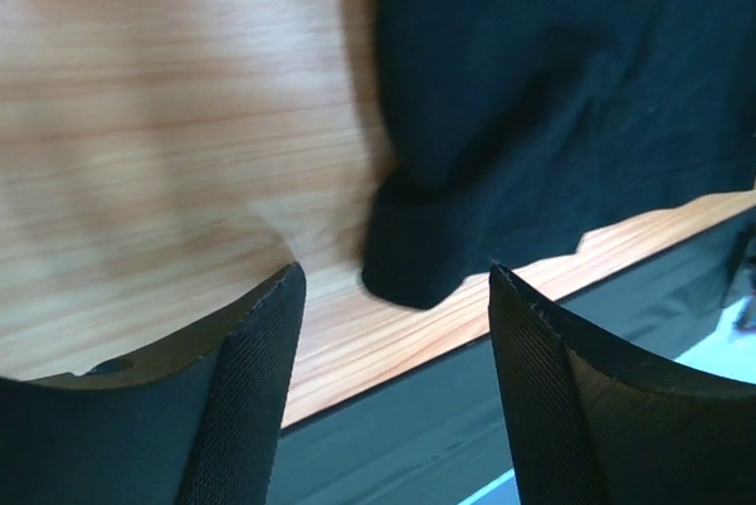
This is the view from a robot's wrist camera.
For alignment with the black cloth at column 580, row 62, the direction of travel is right.
The camera sees the black cloth at column 580, row 62 at a depth of 16.6 cm.
